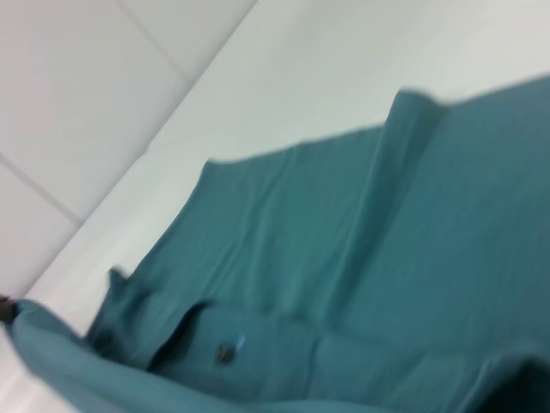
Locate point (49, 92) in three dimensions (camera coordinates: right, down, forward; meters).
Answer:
(-0.419, -0.212, 0.957)

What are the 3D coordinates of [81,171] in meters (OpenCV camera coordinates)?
(-0.373, -0.070, 0.984)

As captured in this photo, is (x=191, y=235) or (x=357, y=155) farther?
(x=191, y=235)

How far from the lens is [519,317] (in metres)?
0.265

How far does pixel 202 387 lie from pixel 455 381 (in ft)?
0.671

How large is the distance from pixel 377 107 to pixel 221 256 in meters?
0.216

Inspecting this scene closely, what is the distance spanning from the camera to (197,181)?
72.7 cm

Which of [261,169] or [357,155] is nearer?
[357,155]

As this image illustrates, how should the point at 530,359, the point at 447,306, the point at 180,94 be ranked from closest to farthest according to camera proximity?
the point at 530,359
the point at 447,306
the point at 180,94

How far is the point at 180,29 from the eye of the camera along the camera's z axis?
1150mm

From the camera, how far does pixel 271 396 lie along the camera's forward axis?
339 mm

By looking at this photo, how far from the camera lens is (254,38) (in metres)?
1.061

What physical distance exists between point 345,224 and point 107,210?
629mm

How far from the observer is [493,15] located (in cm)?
49.6

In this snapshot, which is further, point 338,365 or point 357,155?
point 357,155

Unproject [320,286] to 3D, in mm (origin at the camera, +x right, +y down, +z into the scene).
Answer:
(30, 56, 380)

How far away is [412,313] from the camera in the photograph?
31.1cm

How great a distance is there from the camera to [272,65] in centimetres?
85.6

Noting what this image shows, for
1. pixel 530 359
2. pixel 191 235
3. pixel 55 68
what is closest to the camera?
pixel 530 359

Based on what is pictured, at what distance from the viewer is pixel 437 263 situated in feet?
1.063

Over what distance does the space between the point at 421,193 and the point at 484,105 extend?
92 mm

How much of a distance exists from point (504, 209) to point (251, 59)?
72.8cm

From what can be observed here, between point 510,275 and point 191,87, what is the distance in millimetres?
984
